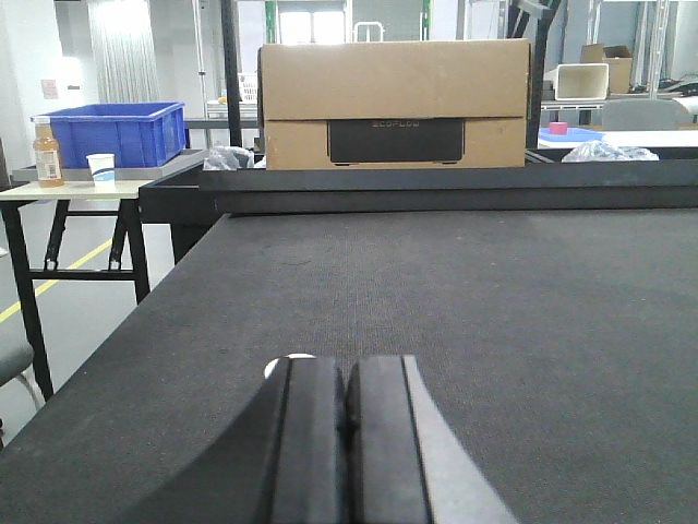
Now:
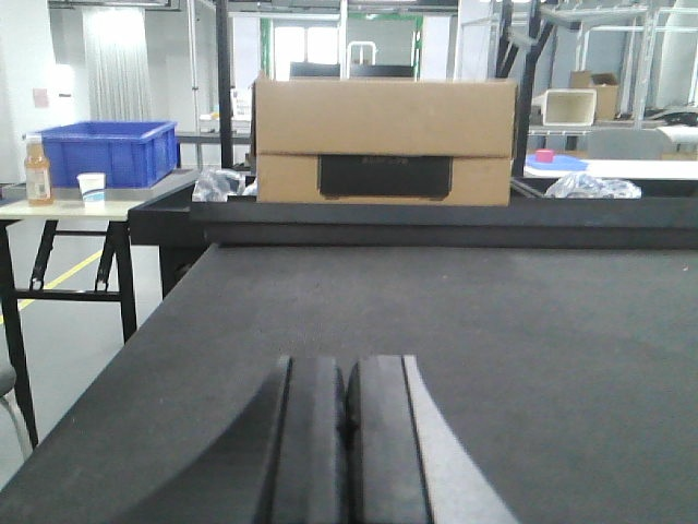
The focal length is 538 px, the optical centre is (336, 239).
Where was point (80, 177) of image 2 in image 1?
[89, 157]
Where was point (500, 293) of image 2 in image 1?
[517, 251]
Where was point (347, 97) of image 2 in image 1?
[355, 60]
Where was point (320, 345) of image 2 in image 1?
[334, 302]
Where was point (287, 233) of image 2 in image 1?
[298, 201]
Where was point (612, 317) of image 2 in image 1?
[635, 269]
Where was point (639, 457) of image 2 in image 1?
[671, 396]
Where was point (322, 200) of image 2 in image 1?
[332, 166]
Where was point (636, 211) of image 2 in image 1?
[655, 170]
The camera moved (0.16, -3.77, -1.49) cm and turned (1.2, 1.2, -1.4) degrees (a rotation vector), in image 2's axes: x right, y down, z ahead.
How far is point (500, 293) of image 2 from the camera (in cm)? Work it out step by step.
Match in image 1: (517, 251)
Lens distortion: small
With the camera's turn undone = (517, 251) rotated by (-1.2, -1.2, 1.4) degrees = (504, 266)
Disparity in y = 266 − 293 = -27 px
Pixels from centre = 266 − 239 = 27 px
Depth = (focal length × move down − pixels from centre × move ahead) ÷ disparity = (538 × (-3.77) − 27 × (-1.49)) ÷ (-27) = (-2028.26 − (-40.23)) ÷ (-27) = -1988.03 ÷ (-27) = 73.6 cm
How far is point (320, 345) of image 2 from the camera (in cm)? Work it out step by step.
Match in image 1: (334, 302)
Lens distortion: small
With the camera's turn undone = (334, 302) rotated by (-1.2, -1.2, 1.4) degrees = (321, 313)
Disparity in y = 313 − 345 = -32 px
Pixels from centre = 313 − 239 = 74 px
Depth = (focal length × move down − pixels from centre × move ahead) ÷ disparity = (538 × (-3.77) − 74 × (-1.49)) ÷ (-32) = (-2028.26 − (-110.26)) ÷ (-32) = -1918 ÷ (-32) = 59.9 cm
